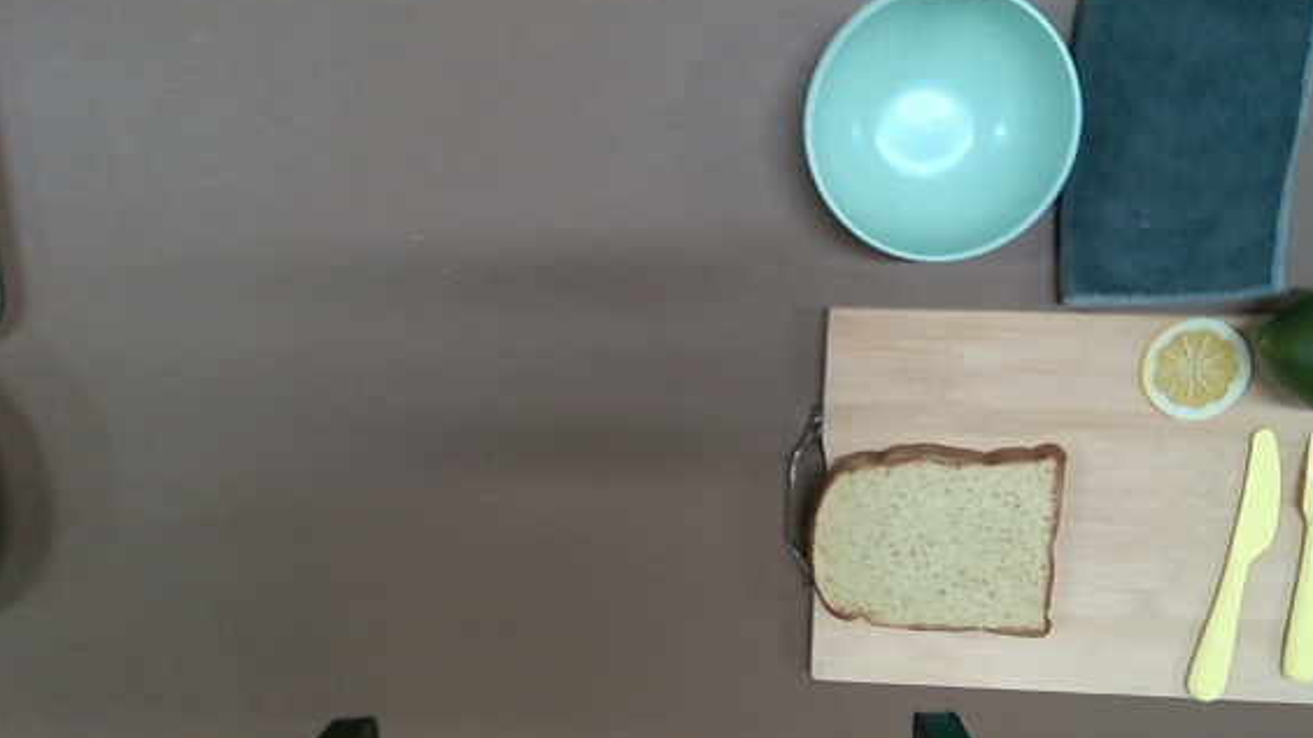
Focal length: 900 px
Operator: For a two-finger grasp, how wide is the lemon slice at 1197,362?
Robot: 5.8 cm
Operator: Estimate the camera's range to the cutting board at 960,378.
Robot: 51.4 cm
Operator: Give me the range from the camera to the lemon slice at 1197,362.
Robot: 49.8 cm
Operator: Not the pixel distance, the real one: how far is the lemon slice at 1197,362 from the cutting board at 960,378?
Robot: 13.0 cm
